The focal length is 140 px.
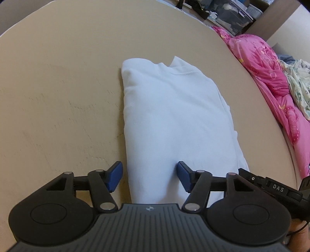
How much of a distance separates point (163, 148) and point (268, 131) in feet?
2.007

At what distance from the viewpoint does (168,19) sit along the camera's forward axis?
57.2 centimetres

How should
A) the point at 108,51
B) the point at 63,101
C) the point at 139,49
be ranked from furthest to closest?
1. the point at 139,49
2. the point at 108,51
3. the point at 63,101

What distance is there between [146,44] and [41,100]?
11.30 inches

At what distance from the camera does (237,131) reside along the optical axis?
1.083ft

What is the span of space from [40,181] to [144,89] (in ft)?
0.563

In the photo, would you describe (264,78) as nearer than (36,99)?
No

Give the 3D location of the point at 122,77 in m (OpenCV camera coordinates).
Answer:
(-0.045, -0.081, 0.217)

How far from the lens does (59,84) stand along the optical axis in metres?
0.176

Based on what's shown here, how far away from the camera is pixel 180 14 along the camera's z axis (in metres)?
0.783

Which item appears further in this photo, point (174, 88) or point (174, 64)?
point (174, 64)

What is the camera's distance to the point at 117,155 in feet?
0.560

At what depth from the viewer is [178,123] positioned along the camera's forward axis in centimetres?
18.5

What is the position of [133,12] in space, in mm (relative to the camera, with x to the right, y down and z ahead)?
(-67, -466, 437)

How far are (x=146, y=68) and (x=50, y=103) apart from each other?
0.153m

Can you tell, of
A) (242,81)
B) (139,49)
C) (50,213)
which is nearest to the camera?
(50,213)

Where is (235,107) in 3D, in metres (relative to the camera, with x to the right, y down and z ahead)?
(0.269, -0.069, 0.397)

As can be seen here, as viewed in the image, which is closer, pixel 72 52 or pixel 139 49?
pixel 72 52

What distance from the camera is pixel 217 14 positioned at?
1.364 m

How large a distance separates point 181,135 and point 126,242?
150 mm

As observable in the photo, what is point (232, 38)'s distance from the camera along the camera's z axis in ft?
3.200

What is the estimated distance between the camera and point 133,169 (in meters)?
0.138

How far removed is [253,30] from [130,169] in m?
2.456
